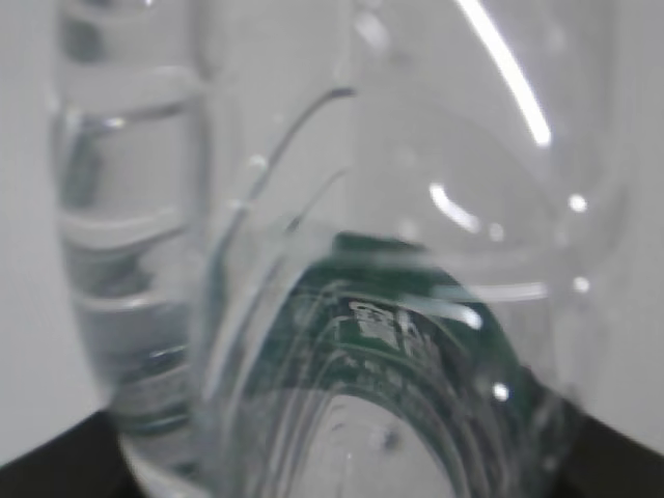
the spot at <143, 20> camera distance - 0.335 m.
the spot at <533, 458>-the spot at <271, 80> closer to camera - The spot at <533, 458>.
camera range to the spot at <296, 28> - 0.316 m.
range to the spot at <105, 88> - 0.349 m.
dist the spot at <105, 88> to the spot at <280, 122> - 0.125 m.
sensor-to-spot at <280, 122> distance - 0.333 m.
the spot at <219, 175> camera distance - 0.346 m.
